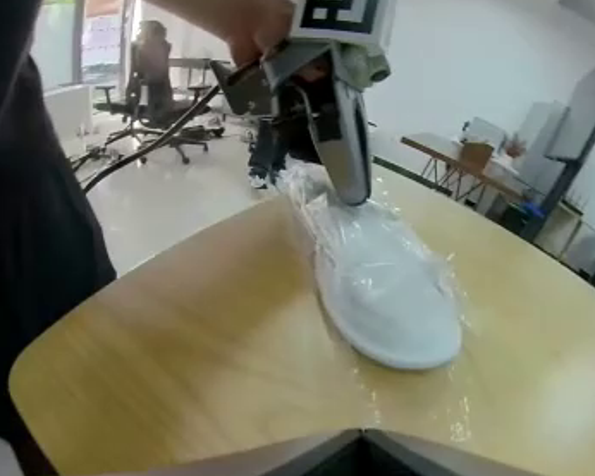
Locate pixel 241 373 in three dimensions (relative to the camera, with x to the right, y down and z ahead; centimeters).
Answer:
(-3.3, 7.2, 13.2)

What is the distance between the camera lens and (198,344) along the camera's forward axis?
14.4 centimetres

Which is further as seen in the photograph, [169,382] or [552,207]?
[552,207]

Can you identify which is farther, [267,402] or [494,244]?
[494,244]

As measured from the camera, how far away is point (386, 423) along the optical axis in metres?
0.110

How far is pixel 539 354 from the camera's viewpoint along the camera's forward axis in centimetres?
16.0

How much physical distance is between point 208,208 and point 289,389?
1989mm

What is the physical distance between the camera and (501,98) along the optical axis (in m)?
2.205

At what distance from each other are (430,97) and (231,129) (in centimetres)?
236.9

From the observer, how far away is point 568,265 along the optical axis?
2.068 metres

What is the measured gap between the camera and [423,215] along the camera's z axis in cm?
37.1

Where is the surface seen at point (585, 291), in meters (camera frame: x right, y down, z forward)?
(0.541, 0.069, 0.300)

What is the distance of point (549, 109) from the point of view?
1.779m

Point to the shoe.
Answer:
(387,296)

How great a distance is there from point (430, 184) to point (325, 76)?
3.250m

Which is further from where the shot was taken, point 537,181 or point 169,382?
point 537,181

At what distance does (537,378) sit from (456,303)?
10.3 cm

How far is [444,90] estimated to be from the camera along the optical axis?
2.526m

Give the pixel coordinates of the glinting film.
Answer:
(458, 413)
